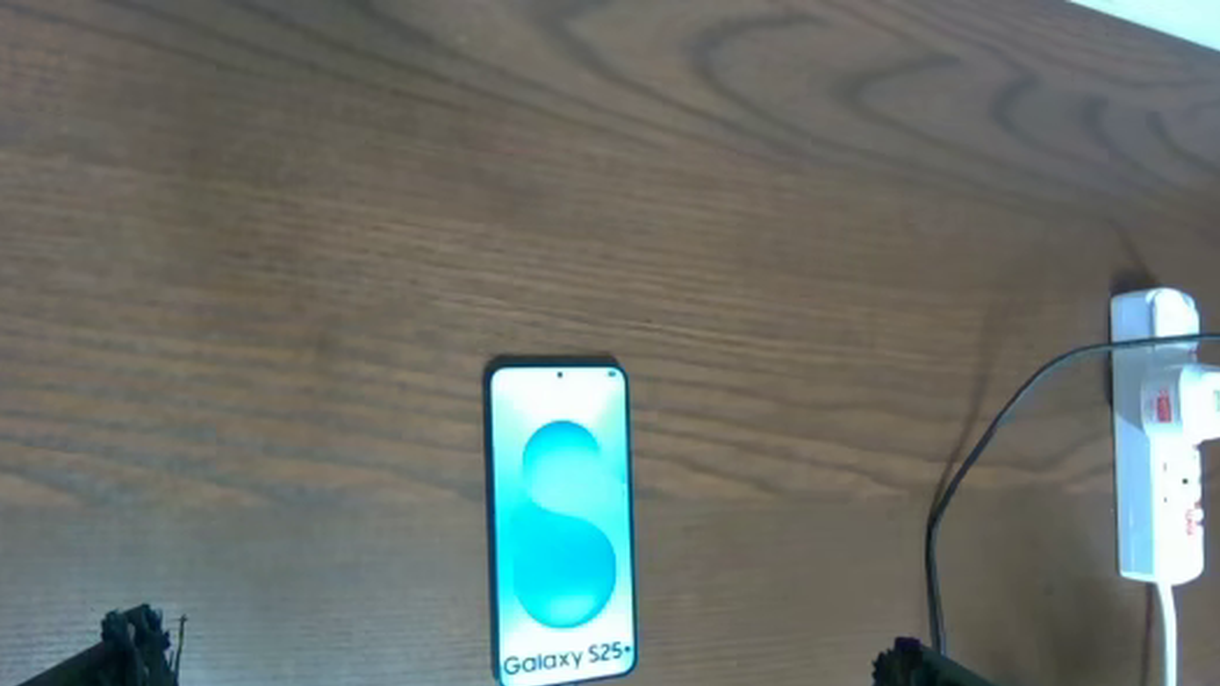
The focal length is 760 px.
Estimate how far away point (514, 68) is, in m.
0.381
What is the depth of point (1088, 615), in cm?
52.1
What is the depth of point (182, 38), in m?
0.325
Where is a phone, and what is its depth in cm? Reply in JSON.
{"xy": [563, 570], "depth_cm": 37.1}
